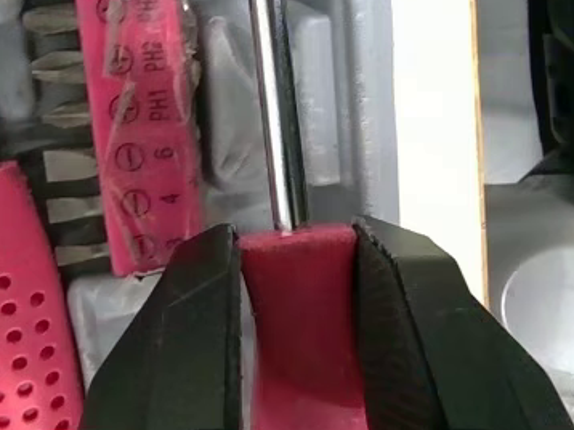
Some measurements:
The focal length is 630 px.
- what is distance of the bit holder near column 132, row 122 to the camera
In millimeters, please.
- 100 millimeters
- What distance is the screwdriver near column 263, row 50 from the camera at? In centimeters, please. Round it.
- 10 centimeters
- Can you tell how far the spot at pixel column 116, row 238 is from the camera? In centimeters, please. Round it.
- 10 centimeters
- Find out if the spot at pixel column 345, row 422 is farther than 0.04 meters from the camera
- yes
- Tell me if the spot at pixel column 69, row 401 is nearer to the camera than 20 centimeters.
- yes
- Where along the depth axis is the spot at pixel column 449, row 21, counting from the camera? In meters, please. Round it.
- 0.13 meters
